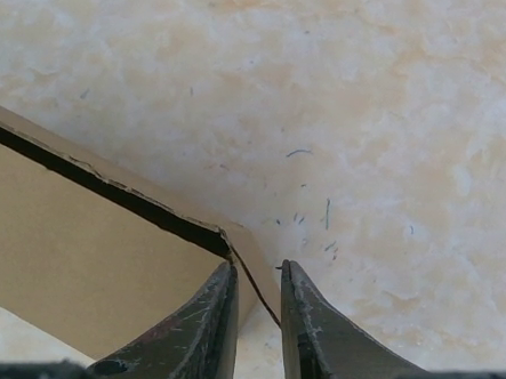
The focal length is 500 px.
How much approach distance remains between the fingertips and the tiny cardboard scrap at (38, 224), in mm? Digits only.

45

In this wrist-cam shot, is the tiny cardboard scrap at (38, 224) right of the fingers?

nope

